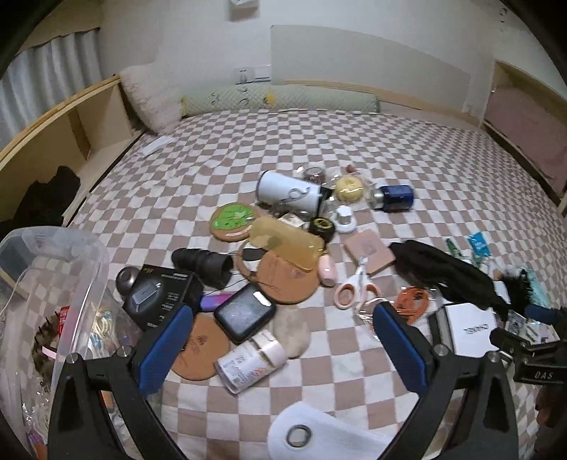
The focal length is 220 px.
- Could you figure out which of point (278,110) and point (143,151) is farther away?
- Point (278,110).
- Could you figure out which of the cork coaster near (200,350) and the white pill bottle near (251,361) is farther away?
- The cork coaster.
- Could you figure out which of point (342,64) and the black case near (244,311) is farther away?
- Point (342,64).
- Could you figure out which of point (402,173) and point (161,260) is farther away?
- Point (402,173).
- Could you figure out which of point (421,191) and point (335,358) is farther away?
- Point (421,191).
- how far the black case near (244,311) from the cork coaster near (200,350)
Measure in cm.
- Approx. 8.3 centimeters.
